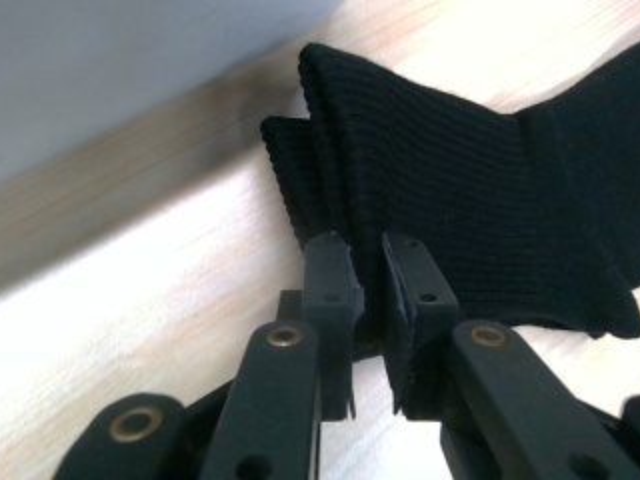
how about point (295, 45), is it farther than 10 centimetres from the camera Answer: Yes.
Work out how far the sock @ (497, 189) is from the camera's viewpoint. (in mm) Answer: Somewhere near 163 millimetres.
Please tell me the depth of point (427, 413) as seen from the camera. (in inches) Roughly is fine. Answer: I'd estimate 3 inches.
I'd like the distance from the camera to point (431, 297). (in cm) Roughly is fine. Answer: It's about 8 centimetres away.
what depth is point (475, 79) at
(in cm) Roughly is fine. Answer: Around 17 centimetres.
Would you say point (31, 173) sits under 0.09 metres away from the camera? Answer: No.
